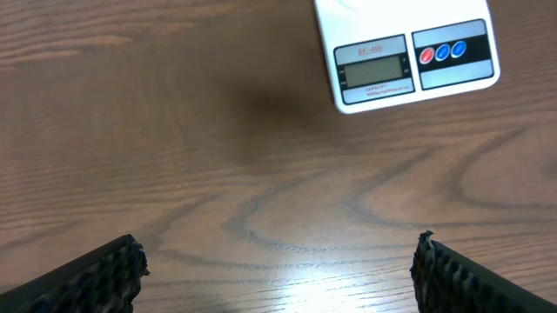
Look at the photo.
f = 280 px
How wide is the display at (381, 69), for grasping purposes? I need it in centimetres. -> 1.9 centimeters
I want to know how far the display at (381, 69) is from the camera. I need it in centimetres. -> 26.1 centimeters
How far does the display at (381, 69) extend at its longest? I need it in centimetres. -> 5.1 centimeters
